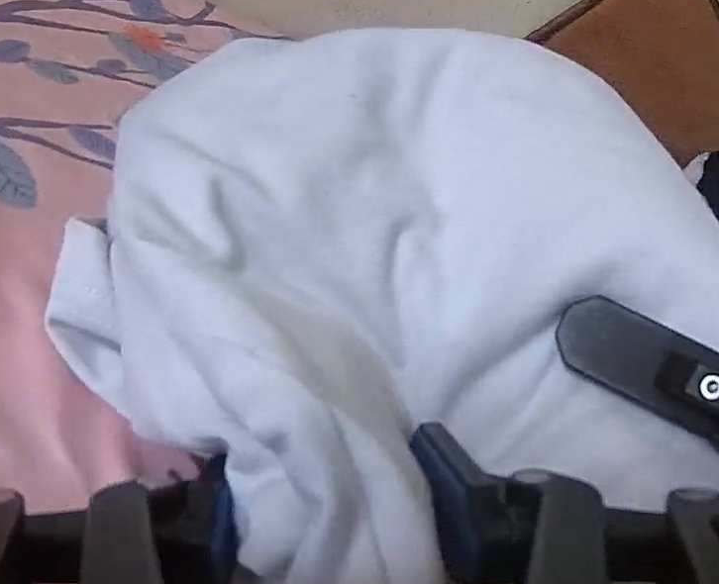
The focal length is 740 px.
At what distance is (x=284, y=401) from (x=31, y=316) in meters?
0.08

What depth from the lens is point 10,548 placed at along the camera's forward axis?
81 mm

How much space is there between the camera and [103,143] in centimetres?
25.0

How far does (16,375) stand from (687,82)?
574 millimetres

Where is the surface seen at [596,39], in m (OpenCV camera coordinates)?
(0.183, -0.192, 0.520)

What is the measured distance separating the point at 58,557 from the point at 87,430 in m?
0.07

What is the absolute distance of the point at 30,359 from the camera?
160 millimetres

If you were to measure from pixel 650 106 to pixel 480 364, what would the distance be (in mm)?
479

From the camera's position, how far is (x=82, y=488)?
0.14 metres

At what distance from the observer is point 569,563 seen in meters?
0.08

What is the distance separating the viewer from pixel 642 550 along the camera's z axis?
9.2cm

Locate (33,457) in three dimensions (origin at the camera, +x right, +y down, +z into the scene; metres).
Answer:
(-0.068, 0.035, 0.142)

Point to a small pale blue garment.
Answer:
(403, 209)

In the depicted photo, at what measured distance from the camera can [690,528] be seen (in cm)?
8.4

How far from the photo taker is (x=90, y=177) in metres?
0.23
